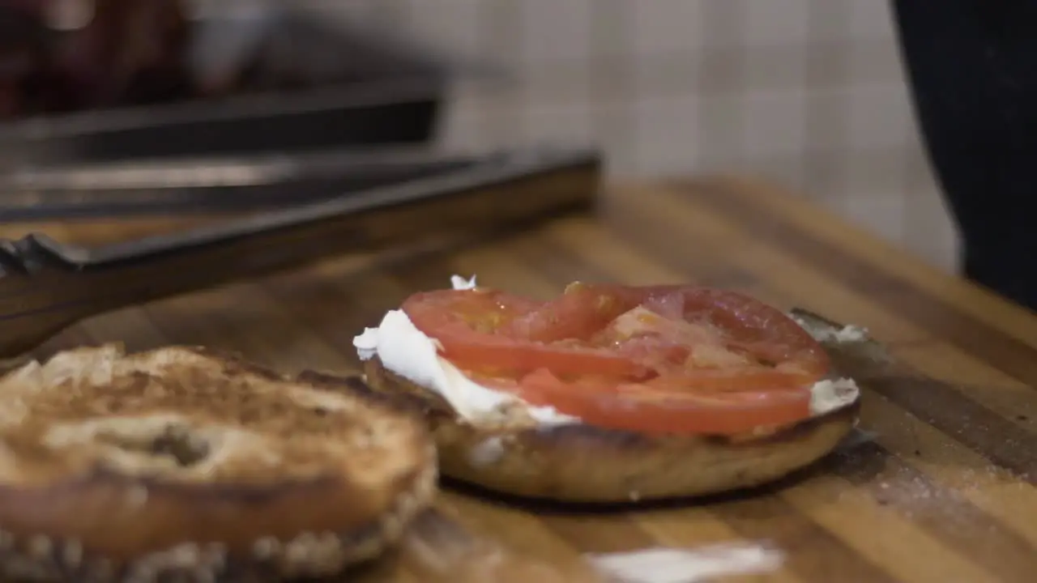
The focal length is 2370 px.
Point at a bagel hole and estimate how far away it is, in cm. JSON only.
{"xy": [162, 444], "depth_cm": 48.3}
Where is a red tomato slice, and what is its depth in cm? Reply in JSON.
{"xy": [633, 355], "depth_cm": 52.1}
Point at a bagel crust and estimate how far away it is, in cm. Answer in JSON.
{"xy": [610, 453], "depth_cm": 49.9}
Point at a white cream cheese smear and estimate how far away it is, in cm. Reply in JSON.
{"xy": [440, 372], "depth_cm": 51.8}
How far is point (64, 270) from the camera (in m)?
0.581
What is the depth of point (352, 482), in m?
0.459
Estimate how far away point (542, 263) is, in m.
0.698
